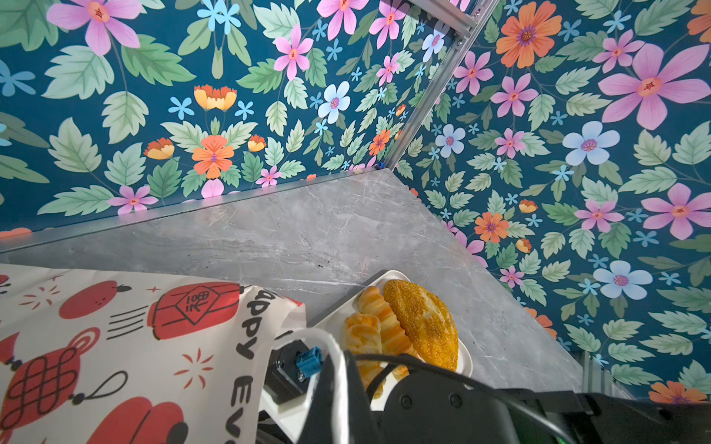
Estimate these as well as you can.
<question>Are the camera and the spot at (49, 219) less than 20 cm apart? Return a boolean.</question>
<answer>False</answer>
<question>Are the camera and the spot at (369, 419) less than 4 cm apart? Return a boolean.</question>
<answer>False</answer>
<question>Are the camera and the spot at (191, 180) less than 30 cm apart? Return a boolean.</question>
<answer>False</answer>
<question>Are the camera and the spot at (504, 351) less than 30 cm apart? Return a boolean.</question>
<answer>False</answer>
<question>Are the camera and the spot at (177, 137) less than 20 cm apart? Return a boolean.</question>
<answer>False</answer>
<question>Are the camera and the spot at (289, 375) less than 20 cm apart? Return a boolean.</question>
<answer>True</answer>
